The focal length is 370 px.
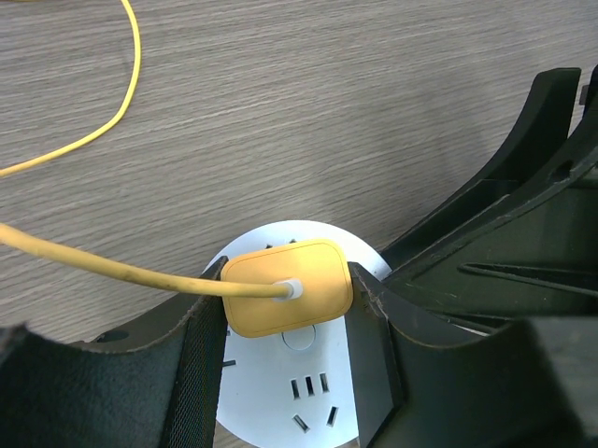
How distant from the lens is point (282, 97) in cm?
22.5

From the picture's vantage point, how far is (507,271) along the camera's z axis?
135 mm

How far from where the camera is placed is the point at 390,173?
0.228 m

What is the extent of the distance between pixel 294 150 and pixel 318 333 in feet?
0.360

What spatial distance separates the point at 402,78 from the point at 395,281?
0.160 metres

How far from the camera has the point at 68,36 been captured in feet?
0.678

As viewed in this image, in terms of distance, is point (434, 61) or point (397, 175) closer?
point (397, 175)

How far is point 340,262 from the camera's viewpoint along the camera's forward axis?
0.397 ft

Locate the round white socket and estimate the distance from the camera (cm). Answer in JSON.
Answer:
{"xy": [301, 397], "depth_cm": 15.4}

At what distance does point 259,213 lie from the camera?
205mm

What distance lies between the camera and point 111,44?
21.1 centimetres

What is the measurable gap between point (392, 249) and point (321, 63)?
132mm

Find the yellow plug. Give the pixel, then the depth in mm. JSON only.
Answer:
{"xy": [281, 309], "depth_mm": 118}

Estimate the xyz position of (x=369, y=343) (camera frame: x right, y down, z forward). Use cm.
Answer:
(2.0, 3.3, 10.3)

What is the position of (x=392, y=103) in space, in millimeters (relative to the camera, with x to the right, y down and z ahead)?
(61, -81, 240)

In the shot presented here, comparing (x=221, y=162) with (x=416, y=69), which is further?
(x=416, y=69)

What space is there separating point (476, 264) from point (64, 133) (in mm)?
210

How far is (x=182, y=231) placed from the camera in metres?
0.194

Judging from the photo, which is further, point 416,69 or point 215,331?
point 416,69
